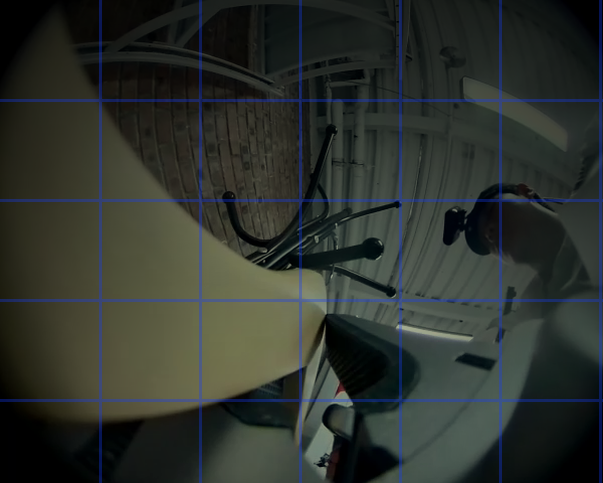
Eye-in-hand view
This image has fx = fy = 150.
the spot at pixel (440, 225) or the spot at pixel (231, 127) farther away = spot at pixel (440, 225)
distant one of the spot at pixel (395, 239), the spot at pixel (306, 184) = spot at pixel (395, 239)
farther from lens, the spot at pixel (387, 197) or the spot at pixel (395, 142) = spot at pixel (387, 197)
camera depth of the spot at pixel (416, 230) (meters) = 1.4
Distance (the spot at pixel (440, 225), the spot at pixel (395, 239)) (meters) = 0.5
